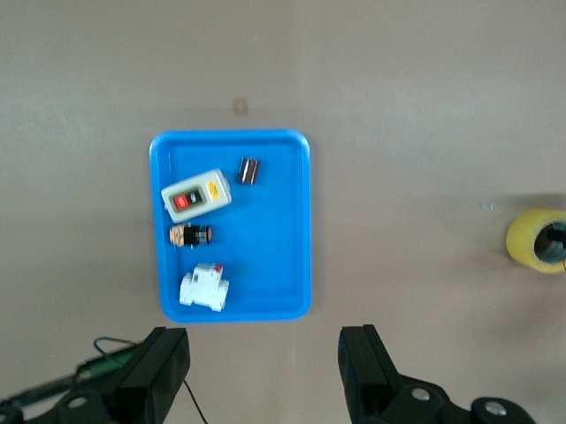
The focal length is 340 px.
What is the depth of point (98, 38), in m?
0.548
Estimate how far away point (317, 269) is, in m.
0.629
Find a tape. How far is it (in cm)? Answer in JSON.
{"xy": [533, 241], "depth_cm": 58.5}
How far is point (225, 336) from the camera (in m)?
0.643
